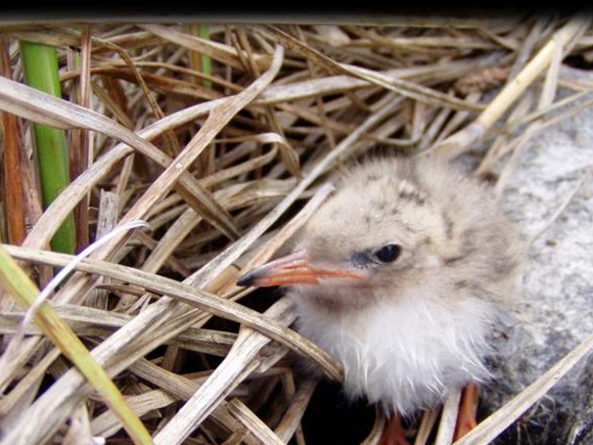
Prompt: What does the tern chick seen at (x=401, y=278) measure across?
A. 6.0 centimeters
B. 9.3 centimeters
C. 3.9 centimeters
D. 14.4 centimeters
Response: A. 6.0 centimeters

Prompt: If I'm looking through this camera, how far away is the tern chick seen at (x=401, y=278)?
A. 23.5 centimeters
B. 11.2 centimeters
Response: A. 23.5 centimeters

